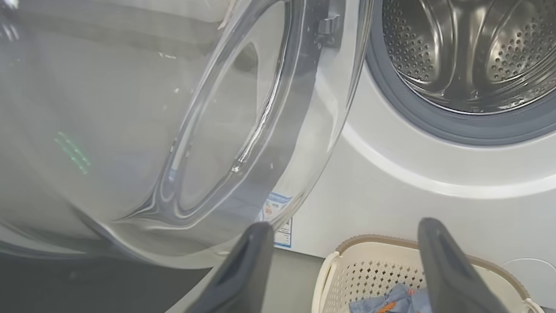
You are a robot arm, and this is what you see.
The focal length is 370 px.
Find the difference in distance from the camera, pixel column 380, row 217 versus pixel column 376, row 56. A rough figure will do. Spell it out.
twelve centimetres

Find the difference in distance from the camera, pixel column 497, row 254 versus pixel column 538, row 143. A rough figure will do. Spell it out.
nine centimetres

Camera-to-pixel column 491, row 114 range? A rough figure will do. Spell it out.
forty-four centimetres

